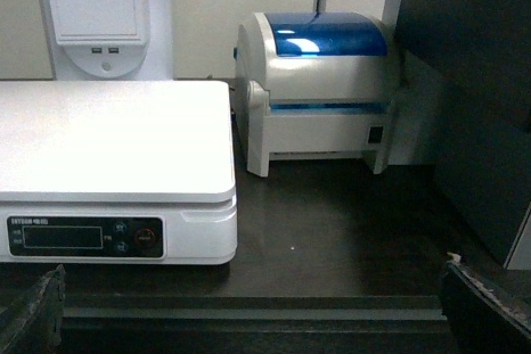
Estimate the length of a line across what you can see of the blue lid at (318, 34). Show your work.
Physical span: about 12.0 cm
Edges: (274, 34), (382, 34)
Apparent span = 382 - 274 = 108 px
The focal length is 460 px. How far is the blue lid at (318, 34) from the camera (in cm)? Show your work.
Depth = focal length * physical span / apparent span = 460 * 12.0 / 108 = 51.1 cm
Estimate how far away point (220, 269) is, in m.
0.421
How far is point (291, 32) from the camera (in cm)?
51.6
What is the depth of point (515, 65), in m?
0.318
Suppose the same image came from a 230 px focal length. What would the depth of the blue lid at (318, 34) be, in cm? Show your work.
Depth = focal length * physical span / apparent span = 230 * 12.0 / 108 = 25.6 cm
